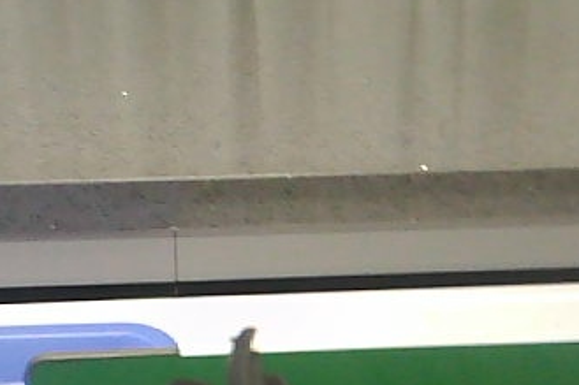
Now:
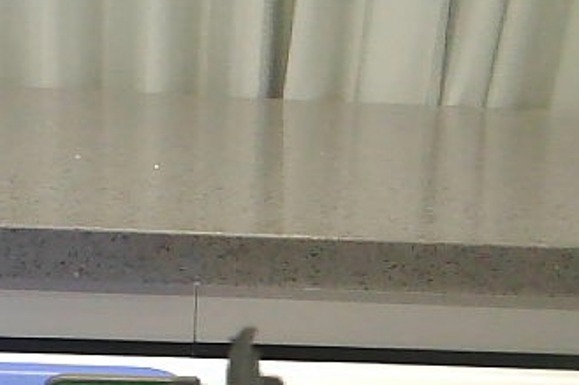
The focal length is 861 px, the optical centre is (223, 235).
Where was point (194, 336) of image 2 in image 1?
[175, 276]
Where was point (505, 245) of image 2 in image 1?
[480, 170]
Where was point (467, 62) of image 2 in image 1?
out of view
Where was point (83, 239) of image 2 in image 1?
[56, 192]
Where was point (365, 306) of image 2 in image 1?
[342, 237]
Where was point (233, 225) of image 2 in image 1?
[206, 165]
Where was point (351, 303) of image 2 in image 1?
[328, 234]
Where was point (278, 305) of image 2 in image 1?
[257, 240]
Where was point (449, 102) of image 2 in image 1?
out of view
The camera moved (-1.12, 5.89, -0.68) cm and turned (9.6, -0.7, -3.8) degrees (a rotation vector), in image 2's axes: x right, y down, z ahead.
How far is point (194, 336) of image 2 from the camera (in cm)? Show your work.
In image 1: (175, 276)
Lens distortion: small
Corrected for the turn = (175, 276) rotated by (-9.6, 0.7, 3.8) degrees = (177, 420)
Parallax in y = 420 − 336 = 84 px
Pixels from centre = 420 − 235 = 185 px
Depth = (focal length × move down − pixels from centre × move ahead) ÷ parallax = (861 × 5.89 − 185 × (-0.68)) ÷ 84 = (5071.29 − (-125.8)) ÷ 84 = 5197.09 ÷ 84 = 61.9 cm
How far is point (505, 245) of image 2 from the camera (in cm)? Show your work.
In image 1: (480, 170)
Lens distortion: small
Corrected for the turn = (480, 170) rotated by (-9.6, 0.7, 3.8) degrees = (491, 332)
Parallax in y = 332 − 245 = 87 px
Pixels from centre = 332 − 235 = 97 px
Depth = (focal length × move down − pixels from centre × move ahead) ÷ parallax = (861 × 5.89 − 97 × (-0.68)) ÷ 87 = (5071.29 − (-65.96)) ÷ 87 = 5137.25 ÷ 87 = 59.0 cm
